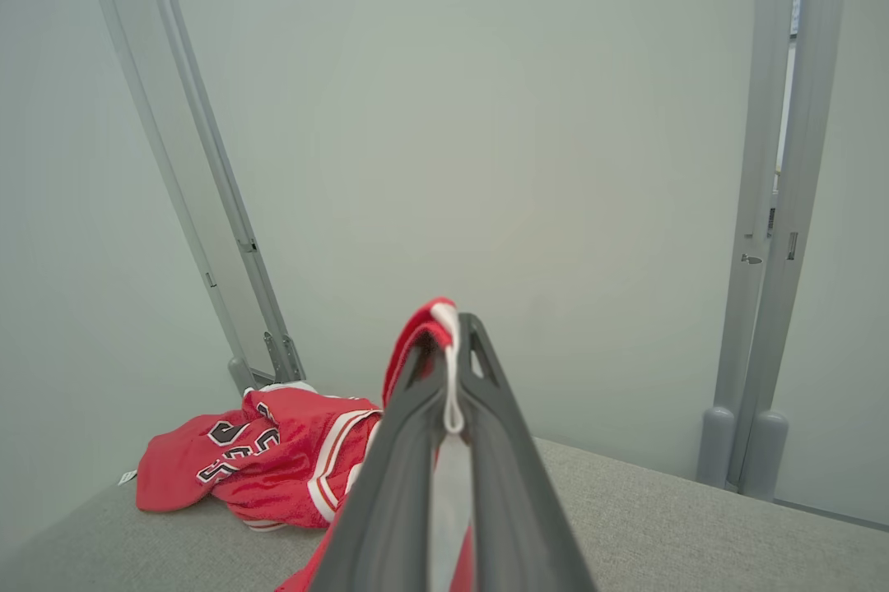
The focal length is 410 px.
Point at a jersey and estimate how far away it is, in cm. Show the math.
Location: (271, 455)
Edges: (245, 522), (269, 386)
Apparent span = sqrt((269 - 245)^2 + (522 - 386)^2) = 138 px
True span ≈ 13.0 cm
Depth = focal length * true span / apparent span = 410 * 13.0 / 138 = 38.6 cm
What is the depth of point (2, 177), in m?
0.578
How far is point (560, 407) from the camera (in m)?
0.670
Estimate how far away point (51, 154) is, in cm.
63.1
